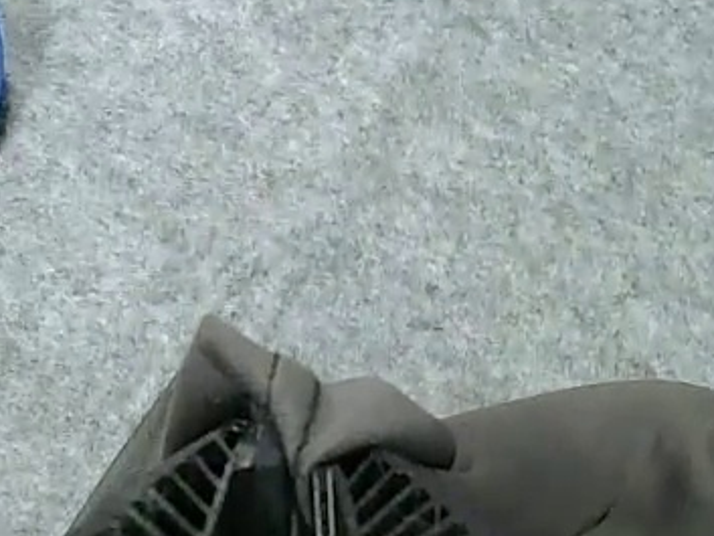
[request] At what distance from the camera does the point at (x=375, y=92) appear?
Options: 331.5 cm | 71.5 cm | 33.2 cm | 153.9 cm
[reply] 33.2 cm
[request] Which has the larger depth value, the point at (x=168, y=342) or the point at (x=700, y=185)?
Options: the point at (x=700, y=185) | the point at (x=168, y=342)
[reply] the point at (x=700, y=185)
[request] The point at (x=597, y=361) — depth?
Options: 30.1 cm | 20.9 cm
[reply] 30.1 cm
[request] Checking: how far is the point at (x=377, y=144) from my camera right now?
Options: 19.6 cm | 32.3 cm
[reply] 32.3 cm
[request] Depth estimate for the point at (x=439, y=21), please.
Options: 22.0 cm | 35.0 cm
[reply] 35.0 cm
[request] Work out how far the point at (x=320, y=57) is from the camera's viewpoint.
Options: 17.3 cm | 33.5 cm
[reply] 33.5 cm
